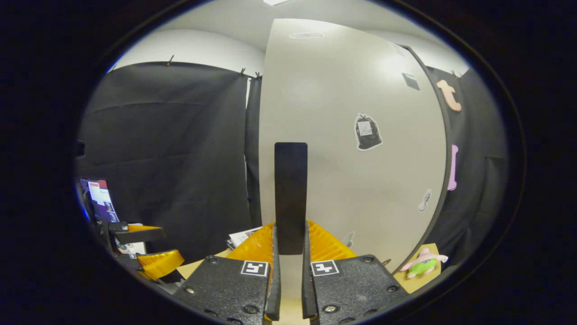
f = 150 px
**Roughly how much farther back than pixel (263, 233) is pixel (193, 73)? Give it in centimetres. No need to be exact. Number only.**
43

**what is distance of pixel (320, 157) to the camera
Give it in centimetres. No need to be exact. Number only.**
16

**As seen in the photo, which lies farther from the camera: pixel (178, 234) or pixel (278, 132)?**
pixel (178, 234)

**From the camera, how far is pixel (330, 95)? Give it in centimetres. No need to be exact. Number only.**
15

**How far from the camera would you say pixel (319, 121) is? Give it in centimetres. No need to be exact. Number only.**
16

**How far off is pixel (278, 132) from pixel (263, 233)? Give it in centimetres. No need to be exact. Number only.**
13

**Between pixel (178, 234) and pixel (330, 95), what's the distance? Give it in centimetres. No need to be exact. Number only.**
95

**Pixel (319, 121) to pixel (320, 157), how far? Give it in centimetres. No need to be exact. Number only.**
5

